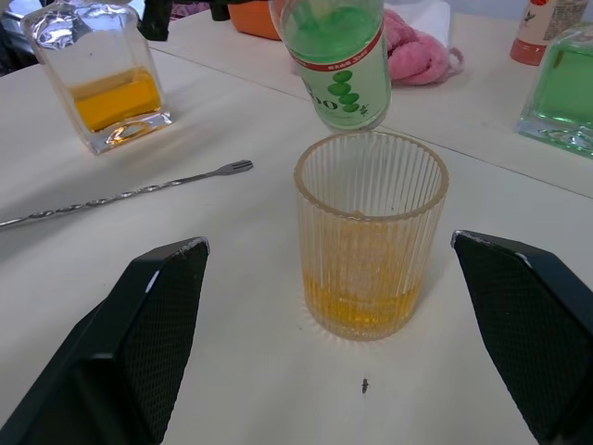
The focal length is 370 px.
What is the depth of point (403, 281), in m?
0.166
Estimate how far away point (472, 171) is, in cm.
30.3
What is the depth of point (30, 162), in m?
0.348
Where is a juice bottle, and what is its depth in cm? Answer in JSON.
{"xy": [334, 39], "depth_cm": 18.2}
